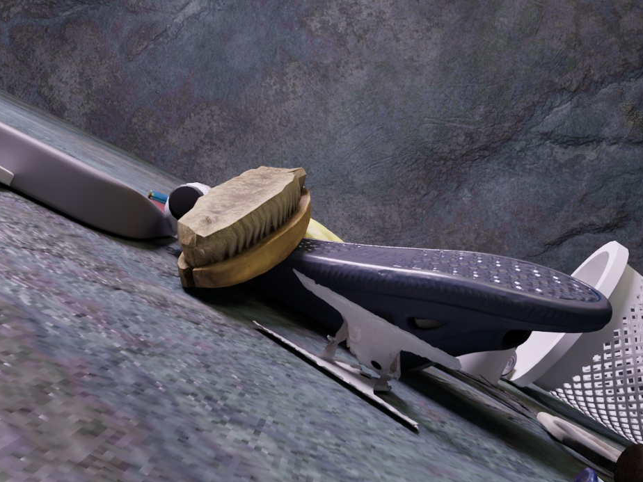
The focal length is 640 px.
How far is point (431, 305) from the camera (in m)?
0.390
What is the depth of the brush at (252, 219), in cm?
41.5
